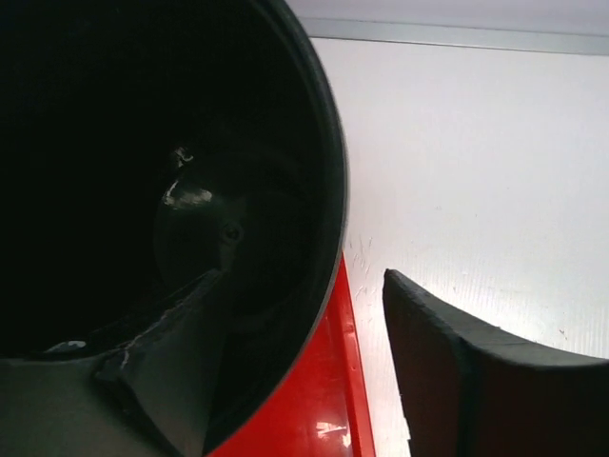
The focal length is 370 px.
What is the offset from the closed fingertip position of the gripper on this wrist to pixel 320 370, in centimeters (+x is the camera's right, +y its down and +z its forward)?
(1.6, 12.4, 23.4)

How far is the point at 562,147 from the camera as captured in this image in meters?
0.38

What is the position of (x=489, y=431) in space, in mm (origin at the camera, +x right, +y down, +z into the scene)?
(32, 35, 64)

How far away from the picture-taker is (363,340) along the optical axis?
388mm

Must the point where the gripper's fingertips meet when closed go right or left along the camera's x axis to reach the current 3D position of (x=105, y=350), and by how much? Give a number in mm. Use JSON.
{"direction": "left", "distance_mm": 37}

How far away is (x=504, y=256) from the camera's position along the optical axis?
0.38 meters

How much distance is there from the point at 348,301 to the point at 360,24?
0.991 feet

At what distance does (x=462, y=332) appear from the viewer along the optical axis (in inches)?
3.30

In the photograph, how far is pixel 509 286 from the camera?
0.38 m

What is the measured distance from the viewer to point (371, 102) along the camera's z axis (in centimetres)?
40.2

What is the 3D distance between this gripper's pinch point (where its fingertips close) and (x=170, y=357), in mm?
70

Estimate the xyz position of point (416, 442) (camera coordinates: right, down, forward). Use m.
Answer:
(0.031, 0.059, 0.103)

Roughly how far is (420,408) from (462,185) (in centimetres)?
33.4

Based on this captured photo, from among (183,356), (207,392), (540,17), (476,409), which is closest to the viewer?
(476,409)

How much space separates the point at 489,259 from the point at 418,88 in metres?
0.20

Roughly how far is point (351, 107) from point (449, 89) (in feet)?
0.35

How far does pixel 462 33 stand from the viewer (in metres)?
0.40

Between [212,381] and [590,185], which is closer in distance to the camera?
[212,381]

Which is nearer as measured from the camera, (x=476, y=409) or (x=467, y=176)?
(x=476, y=409)

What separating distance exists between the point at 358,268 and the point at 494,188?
0.539 ft

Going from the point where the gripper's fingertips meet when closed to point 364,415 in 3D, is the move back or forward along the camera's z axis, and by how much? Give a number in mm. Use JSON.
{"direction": "forward", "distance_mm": 160}

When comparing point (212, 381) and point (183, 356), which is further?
point (212, 381)

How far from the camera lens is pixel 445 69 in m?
0.40

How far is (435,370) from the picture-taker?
0.09 m

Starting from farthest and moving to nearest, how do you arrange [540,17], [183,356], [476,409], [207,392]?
[540,17], [207,392], [183,356], [476,409]

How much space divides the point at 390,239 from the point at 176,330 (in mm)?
325

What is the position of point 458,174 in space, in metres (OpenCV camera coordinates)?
(0.161, -0.060, 0.390)
